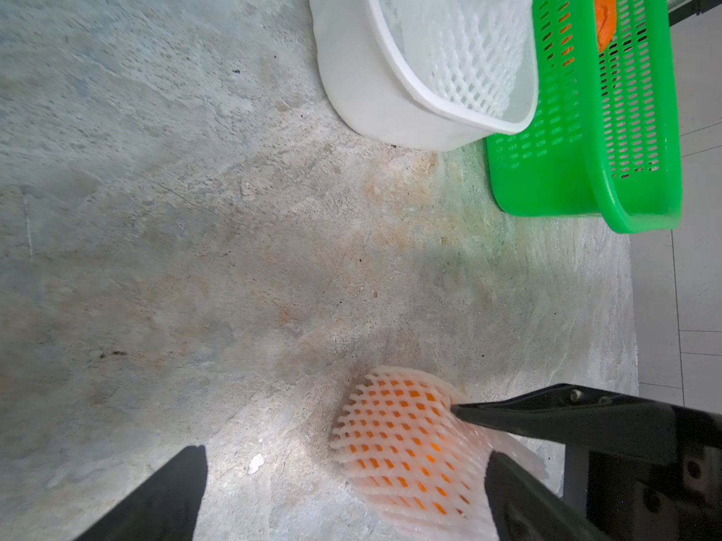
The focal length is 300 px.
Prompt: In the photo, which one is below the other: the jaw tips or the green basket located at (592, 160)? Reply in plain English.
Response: In the photo, the jaw tips are below the green basket located at (592, 160).

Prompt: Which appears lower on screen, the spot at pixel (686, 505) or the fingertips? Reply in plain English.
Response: In the picture, the spot at pixel (686, 505) appears lower than the fingertips.

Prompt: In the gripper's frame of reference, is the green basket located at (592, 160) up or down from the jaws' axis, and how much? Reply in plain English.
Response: In gripper coordinates, the vertical correction needed to align with the green basket located at (592, 160) is 6.6 cm up.

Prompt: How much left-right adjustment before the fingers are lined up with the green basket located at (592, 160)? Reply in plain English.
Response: With respect to the gripper tips, the lateral displacement of the green basket located at (592, 160) is 16.0 cm right.

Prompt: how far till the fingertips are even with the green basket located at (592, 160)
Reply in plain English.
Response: The gripper's remaining advance to be level with the green basket located at (592, 160) is 14.9 cm.

